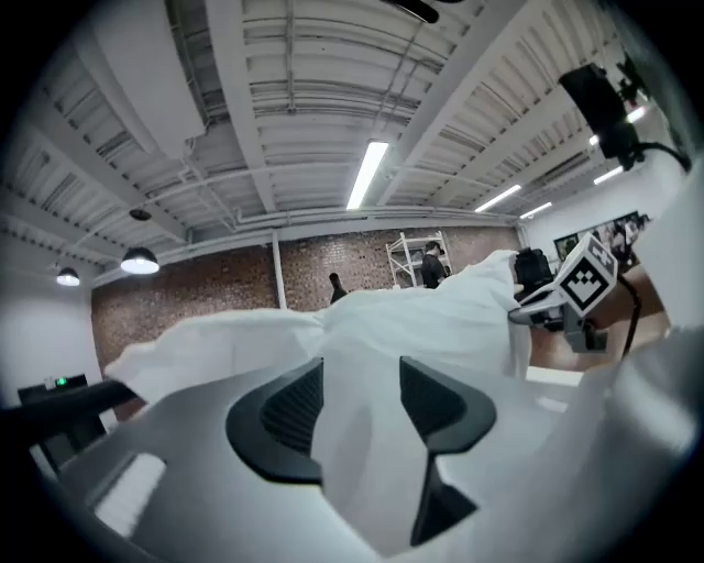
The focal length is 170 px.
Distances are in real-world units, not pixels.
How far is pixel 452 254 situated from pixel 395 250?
5.516ft

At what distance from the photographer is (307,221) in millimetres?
2999

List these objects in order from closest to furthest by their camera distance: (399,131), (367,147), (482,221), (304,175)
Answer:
(367,147) < (399,131) < (304,175) < (482,221)

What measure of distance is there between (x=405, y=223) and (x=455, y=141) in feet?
6.365

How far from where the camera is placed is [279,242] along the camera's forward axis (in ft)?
9.441

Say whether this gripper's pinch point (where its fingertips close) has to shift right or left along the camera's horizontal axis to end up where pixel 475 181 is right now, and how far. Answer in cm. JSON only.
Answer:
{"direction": "right", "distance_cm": 221.3}

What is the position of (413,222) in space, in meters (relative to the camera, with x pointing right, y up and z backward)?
(1.293, 1.265, -3.637)

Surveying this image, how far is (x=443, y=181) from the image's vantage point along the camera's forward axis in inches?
117.25

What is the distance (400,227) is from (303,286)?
2.402m

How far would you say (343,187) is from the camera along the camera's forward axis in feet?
8.838

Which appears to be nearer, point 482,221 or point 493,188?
point 493,188

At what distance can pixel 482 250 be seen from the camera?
13.651 ft

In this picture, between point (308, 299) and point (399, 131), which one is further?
point (308, 299)

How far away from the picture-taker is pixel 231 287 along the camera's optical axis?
99.18 inches

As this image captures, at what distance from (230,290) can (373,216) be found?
3.074 meters

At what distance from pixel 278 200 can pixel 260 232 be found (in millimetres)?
653

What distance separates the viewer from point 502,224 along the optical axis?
179.74 inches

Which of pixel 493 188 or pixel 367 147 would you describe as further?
pixel 493 188

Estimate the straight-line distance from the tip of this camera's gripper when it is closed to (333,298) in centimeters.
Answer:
84.9

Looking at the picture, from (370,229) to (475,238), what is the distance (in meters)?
3.286

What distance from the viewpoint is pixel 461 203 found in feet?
13.162

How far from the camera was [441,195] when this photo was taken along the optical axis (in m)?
3.240

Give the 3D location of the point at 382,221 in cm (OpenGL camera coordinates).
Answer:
(54.2, 119.7, -344.2)

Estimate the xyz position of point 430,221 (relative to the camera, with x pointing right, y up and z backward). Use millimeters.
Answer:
(1803, 1370, -3780)

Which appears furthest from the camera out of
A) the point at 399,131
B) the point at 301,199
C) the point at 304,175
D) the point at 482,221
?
the point at 482,221

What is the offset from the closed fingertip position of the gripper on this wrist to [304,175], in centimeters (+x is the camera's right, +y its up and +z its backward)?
(-79.3, 157.7, -208.9)

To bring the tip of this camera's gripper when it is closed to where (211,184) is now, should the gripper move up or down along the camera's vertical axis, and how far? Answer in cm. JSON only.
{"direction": "up", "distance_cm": 135.4}
